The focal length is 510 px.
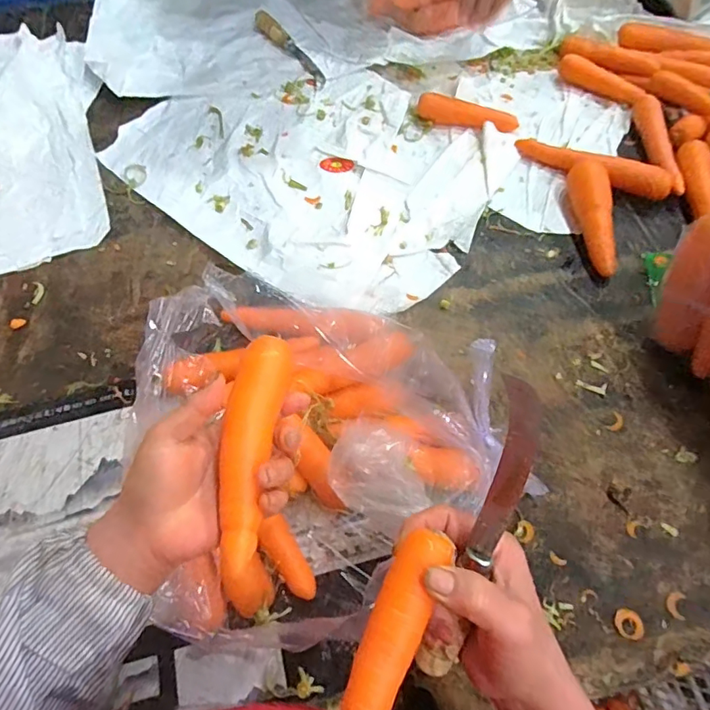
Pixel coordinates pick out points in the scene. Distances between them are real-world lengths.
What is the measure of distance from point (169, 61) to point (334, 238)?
0.473 m

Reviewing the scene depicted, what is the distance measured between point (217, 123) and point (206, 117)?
24 mm

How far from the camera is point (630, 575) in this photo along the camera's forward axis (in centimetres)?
47.2

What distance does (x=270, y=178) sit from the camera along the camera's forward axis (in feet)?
2.329

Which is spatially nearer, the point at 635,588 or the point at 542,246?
the point at 635,588

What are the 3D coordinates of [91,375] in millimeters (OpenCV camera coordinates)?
(-303, 23, 586)

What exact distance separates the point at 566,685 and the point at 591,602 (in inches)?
8.03

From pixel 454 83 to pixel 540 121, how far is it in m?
0.146

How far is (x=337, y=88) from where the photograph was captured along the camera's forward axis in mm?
787

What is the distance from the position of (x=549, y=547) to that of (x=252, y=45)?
0.853 meters

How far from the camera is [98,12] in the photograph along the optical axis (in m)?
0.891

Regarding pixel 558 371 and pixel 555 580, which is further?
pixel 558 371

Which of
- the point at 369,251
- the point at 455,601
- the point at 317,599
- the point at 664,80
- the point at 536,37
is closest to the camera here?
the point at 455,601

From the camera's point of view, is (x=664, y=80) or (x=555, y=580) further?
(x=664, y=80)

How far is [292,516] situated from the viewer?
1.622 ft

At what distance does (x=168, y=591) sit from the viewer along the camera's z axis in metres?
0.375

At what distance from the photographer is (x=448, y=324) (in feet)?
1.945

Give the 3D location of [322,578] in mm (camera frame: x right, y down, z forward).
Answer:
(-30, 206, 470)

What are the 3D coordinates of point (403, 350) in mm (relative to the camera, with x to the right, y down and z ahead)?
(45, -5, 478)

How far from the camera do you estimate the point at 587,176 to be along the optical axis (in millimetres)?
639

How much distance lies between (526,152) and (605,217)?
16.0cm

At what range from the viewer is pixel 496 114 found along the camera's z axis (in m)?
0.723

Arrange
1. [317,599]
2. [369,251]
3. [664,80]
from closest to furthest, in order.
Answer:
[317,599] → [369,251] → [664,80]
